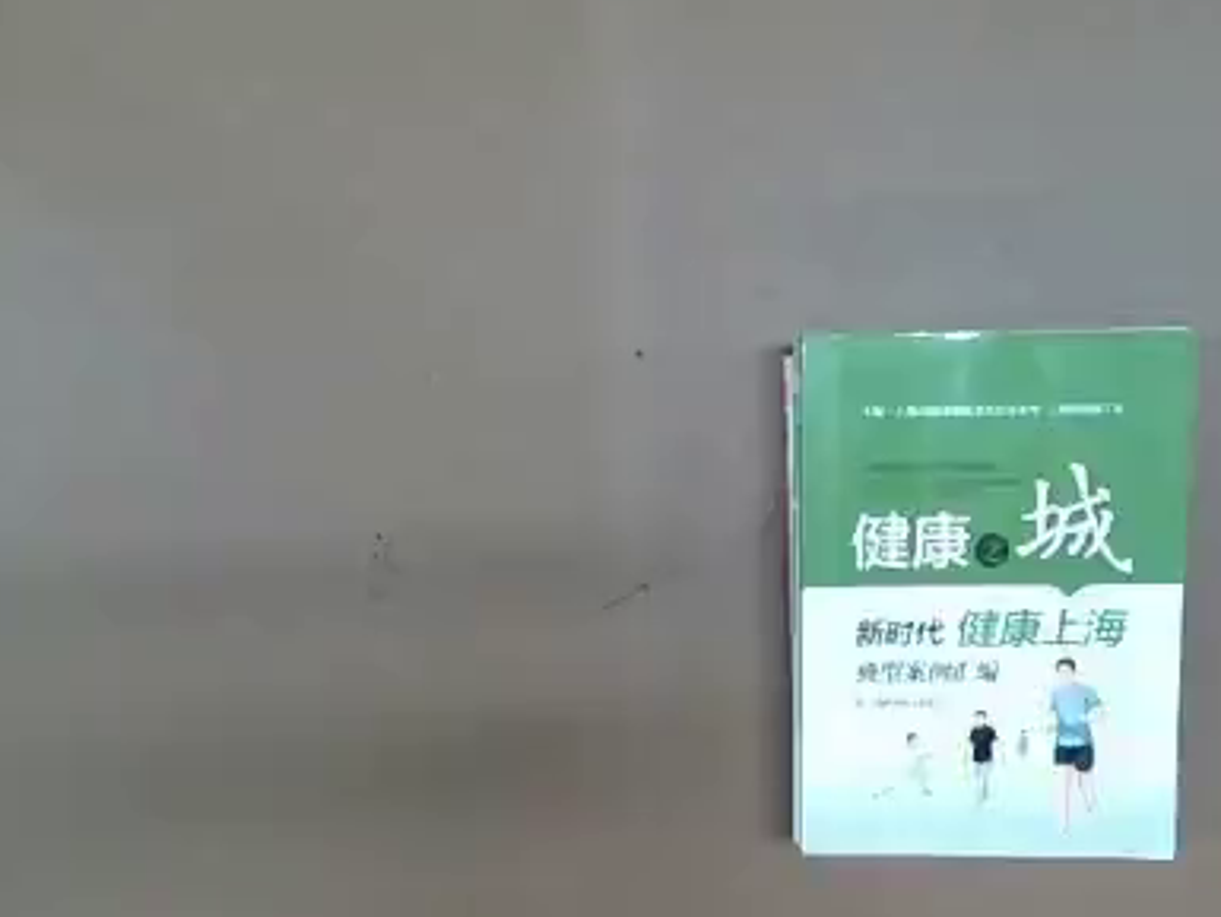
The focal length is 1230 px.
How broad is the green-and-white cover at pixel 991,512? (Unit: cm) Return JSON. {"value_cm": 17.3}
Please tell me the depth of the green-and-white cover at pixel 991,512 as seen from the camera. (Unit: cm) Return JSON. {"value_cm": 55.0}
